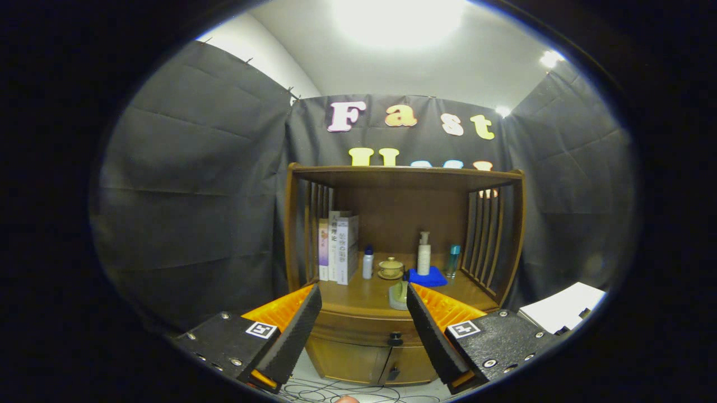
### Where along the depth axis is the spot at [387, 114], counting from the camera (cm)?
About 129.3 centimeters

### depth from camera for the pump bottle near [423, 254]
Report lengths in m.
About 0.592 meters

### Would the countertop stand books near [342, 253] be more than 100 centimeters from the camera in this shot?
No

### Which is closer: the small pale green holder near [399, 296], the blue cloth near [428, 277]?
The small pale green holder

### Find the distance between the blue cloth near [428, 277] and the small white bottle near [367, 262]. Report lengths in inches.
About 8.5 inches

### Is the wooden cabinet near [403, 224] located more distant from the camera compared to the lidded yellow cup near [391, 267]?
Yes

